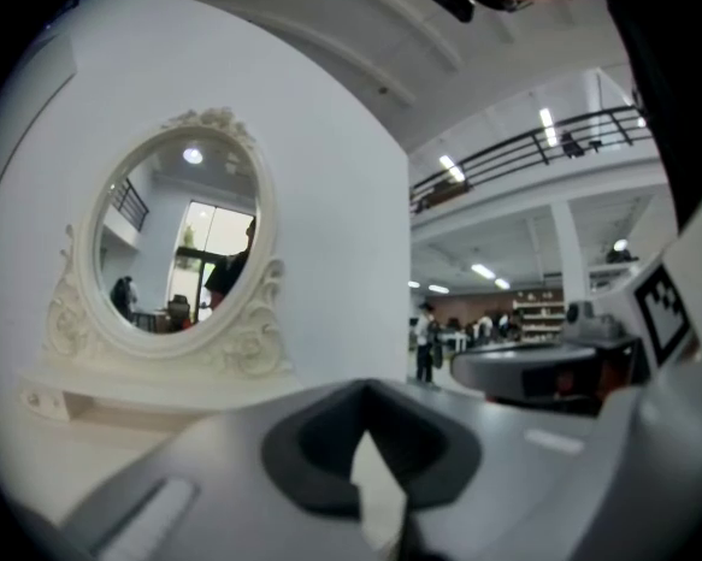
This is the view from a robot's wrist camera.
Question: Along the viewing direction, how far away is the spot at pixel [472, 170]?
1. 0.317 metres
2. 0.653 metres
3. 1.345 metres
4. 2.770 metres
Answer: 4

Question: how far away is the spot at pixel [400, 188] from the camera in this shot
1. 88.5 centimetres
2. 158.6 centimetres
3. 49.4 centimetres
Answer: 1

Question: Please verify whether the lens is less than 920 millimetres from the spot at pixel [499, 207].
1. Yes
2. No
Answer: 2

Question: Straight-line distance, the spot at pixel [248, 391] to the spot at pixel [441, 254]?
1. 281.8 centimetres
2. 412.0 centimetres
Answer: 2

